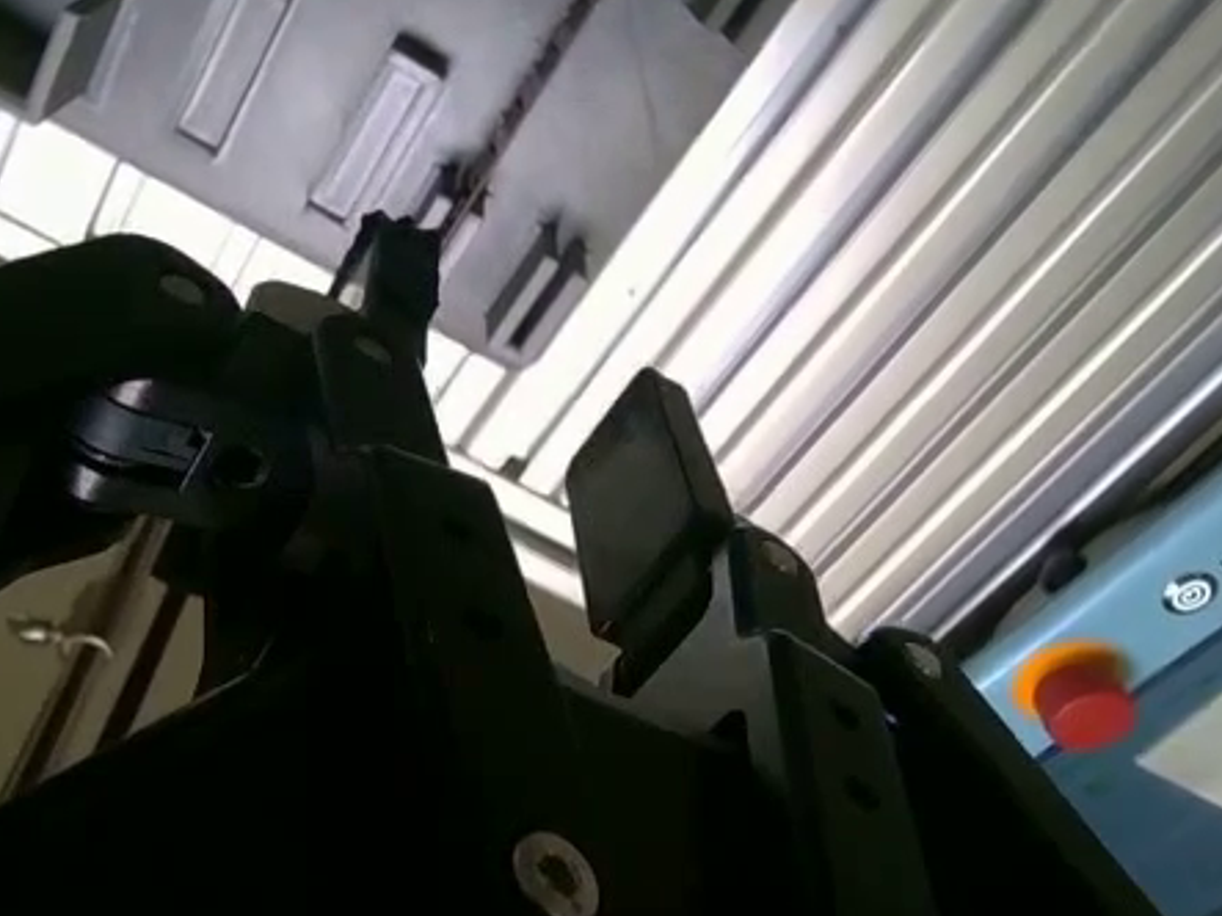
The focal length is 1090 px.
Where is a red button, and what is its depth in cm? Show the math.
Position in the image: (1085, 710)
Edge pixels: (1067, 667), (1104, 747)
Size in pixels = √((1104 − 1067)² + (747 − 667)²) = 88 px
Real size ≈ 2.9 cm
Distance from the camera = focal length × real size / size in pixels = 1090 × 2.9 / 88 = 35.9 cm
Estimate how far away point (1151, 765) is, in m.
0.41
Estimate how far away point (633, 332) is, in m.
0.36
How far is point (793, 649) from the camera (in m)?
0.10
